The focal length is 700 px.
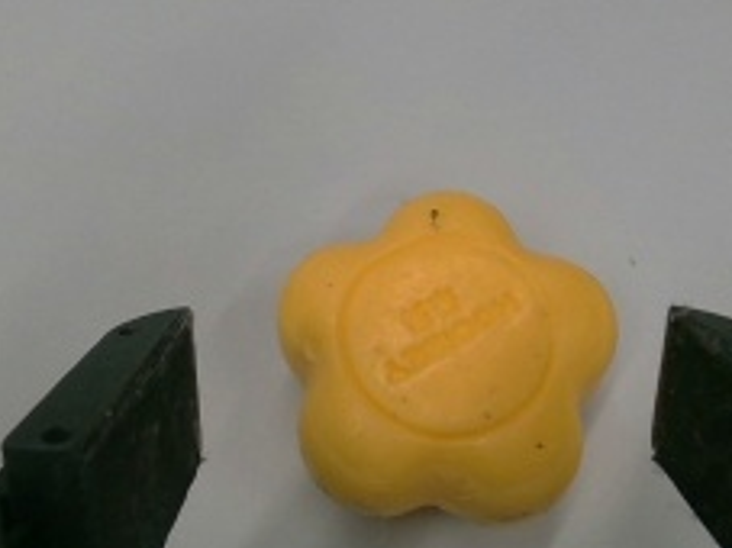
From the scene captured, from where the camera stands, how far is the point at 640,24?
19.7cm

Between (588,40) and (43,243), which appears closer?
(43,243)

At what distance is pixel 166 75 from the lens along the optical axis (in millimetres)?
196

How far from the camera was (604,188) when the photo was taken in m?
0.17

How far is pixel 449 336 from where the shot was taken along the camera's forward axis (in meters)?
0.12

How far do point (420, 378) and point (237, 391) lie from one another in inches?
2.10

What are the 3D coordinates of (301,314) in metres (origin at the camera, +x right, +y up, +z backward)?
(-0.012, -0.008, -0.130)

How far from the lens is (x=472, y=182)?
0.18 m

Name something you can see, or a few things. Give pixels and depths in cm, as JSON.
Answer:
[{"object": "yellow flower-shaped soap", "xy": [446, 362], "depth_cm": 12.1}]

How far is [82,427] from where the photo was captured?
0.227ft

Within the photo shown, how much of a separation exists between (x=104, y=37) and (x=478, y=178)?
115mm

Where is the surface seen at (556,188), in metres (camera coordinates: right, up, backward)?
(0.047, 0.021, -0.175)

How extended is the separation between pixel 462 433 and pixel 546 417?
0.047ft

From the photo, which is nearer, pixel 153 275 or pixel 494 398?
pixel 494 398

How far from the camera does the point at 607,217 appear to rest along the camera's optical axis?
17.2 cm

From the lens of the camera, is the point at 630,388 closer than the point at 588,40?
Yes

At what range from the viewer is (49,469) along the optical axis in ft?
0.22

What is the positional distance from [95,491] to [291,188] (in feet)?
0.39
